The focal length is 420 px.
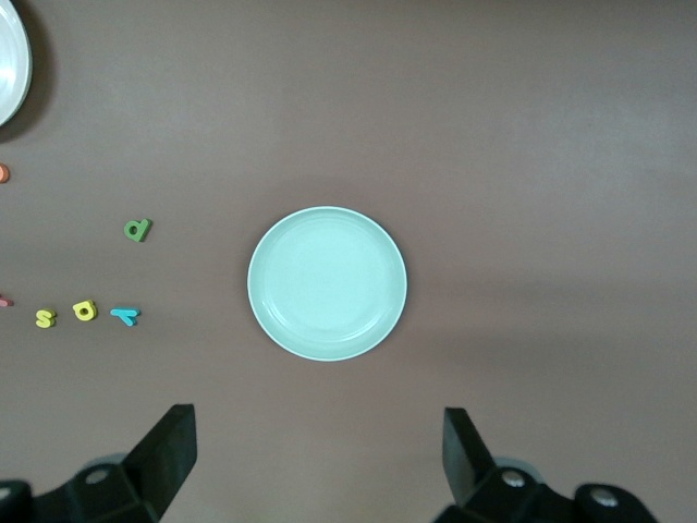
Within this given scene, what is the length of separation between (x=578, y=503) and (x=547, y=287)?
49.6 cm

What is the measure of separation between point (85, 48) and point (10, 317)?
366 mm

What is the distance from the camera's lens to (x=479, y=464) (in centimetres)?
11.4

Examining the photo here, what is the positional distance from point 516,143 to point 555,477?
47.2cm

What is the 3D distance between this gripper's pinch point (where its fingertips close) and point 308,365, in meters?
0.42

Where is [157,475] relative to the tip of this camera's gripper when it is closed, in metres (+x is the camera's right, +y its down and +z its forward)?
(-0.045, 0.001, -0.044)

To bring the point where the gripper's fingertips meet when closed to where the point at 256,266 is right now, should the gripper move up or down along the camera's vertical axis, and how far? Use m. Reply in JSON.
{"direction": "up", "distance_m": 0.056}

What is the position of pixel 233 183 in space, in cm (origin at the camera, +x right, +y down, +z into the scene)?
(-14.7, -10.0, 52.7)

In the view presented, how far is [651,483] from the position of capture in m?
0.60

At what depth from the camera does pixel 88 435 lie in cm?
59.8

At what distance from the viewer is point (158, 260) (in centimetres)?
54.8

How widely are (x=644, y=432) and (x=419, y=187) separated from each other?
0.47 meters

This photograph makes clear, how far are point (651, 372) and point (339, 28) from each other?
604 mm

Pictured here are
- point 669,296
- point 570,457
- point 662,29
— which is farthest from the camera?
point 570,457

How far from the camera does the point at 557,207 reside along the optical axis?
52.9 centimetres

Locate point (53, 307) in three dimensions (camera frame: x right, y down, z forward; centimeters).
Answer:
(-40.0, 6.0, 56.2)

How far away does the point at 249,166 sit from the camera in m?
0.52

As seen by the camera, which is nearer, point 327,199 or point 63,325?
point 327,199

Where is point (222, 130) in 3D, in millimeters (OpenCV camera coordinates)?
(-158, -163, 515)

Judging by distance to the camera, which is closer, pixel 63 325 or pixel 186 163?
pixel 186 163

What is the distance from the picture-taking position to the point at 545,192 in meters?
0.53

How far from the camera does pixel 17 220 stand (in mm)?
540

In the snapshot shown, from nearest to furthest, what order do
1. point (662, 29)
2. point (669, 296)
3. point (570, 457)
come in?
1. point (662, 29)
2. point (669, 296)
3. point (570, 457)

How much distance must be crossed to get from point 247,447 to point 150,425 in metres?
0.14

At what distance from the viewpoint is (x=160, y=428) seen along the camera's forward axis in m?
0.13

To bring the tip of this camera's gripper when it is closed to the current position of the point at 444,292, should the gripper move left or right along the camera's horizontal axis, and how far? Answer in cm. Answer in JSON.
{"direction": "right", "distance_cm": 13.3}

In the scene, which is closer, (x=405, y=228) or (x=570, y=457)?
(x=405, y=228)
